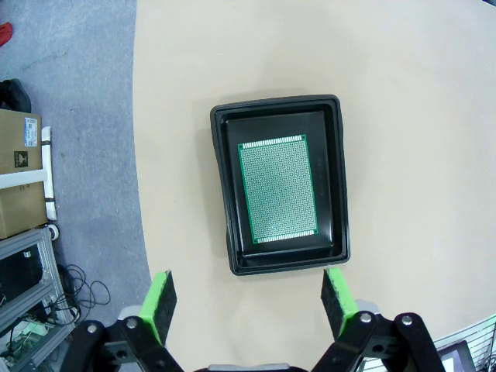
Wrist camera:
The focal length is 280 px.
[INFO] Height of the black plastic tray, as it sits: 0.03 m
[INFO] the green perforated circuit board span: 0.12 m
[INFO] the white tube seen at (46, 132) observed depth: 1.13 m
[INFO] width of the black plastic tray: 0.13 m
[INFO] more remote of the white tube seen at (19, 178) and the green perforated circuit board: the white tube
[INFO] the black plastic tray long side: 0.19 m
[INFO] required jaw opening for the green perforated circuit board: 0.08 m
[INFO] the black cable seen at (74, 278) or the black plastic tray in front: the black plastic tray
